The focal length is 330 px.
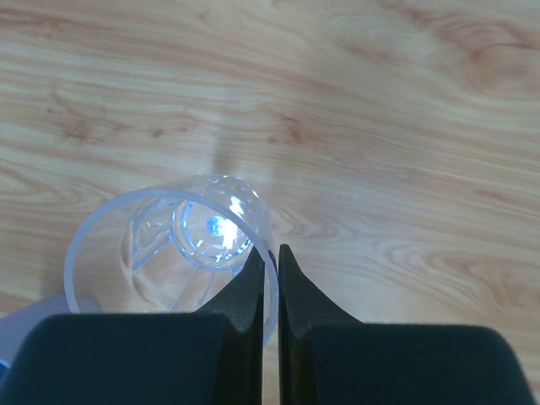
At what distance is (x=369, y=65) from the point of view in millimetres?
265

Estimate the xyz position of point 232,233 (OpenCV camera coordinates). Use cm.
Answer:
(-2.0, 1.3, 15.4)

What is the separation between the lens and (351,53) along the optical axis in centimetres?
26.3

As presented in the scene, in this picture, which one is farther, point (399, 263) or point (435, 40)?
point (399, 263)

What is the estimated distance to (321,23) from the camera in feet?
0.849

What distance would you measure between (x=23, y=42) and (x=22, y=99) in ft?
0.147

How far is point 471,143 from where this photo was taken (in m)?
0.277

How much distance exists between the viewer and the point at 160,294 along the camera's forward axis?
0.531ft

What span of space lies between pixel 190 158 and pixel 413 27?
21.0 cm

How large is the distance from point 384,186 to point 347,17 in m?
0.140

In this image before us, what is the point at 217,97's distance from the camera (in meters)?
0.270

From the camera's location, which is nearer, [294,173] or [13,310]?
[294,173]

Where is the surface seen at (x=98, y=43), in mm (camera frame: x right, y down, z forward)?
(-143, -130, 262)

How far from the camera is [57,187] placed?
28.5 cm

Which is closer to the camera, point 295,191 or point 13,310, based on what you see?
point 295,191

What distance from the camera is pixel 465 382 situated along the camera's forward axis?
30 millimetres

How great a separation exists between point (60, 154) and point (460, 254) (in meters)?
0.363
